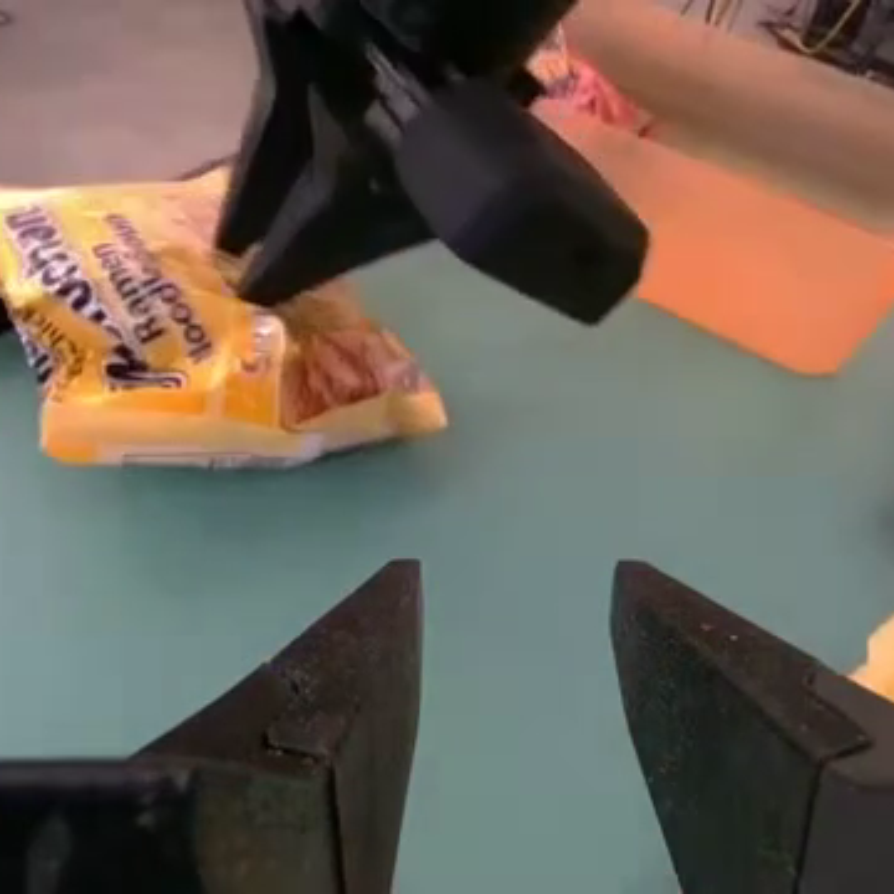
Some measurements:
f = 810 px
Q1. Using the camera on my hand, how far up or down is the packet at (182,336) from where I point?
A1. Up 0.8 centimeters

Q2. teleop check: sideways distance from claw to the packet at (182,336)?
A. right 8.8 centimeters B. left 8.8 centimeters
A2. B.

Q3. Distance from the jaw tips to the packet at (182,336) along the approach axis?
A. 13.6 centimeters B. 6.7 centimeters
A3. A.

